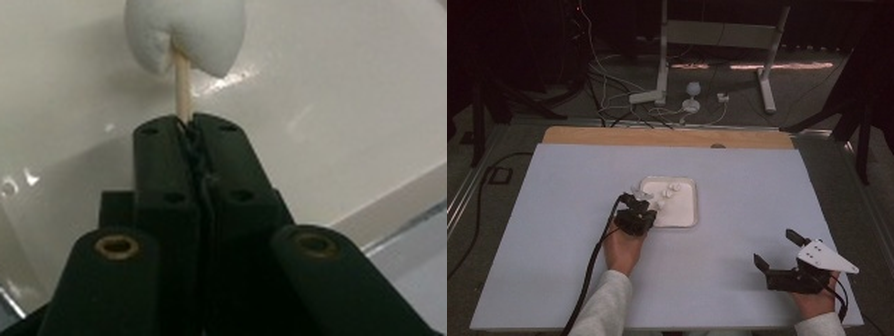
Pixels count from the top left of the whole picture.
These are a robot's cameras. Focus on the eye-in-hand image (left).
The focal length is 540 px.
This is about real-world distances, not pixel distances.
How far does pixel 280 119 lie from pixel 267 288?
0.230ft

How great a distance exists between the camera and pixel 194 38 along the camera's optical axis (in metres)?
0.100

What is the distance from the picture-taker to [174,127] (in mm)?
103

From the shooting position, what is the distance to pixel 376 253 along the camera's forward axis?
0.432ft

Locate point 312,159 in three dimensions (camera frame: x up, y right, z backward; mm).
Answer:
(2, 21, -136)

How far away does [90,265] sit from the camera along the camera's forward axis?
2.61 inches

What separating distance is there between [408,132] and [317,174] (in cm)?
2.9

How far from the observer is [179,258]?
0.255ft

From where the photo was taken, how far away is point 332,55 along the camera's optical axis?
150 mm

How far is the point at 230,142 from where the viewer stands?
0.096m

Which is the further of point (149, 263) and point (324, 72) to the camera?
point (324, 72)

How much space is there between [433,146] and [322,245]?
8.3 cm

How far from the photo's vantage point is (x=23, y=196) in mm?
114

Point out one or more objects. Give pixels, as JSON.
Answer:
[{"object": "thin wooden skewer", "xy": [179, 80]}]

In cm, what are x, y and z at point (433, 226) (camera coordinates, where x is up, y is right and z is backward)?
(-1.4, 4.9, -13.9)

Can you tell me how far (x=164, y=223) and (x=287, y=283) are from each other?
0.020m

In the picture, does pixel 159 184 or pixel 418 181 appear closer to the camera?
pixel 159 184

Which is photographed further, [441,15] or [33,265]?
[441,15]
